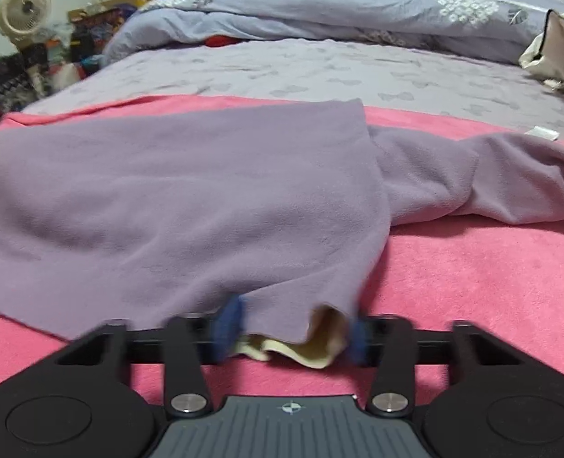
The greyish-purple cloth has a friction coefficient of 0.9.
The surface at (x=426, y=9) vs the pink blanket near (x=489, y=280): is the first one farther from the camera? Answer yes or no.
yes
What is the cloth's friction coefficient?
The cloth's friction coefficient is 0.9.
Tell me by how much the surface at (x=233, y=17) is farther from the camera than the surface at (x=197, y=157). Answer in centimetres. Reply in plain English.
57.6 centimetres farther.
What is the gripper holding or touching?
A greyish-purple cloth
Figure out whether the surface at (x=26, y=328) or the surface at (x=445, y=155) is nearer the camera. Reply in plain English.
The surface at (x=26, y=328) is the nearer one.
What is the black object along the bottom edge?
A gripper
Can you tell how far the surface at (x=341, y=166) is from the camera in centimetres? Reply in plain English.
Its depth is about 22.4 centimetres.
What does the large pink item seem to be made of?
Soft fabric
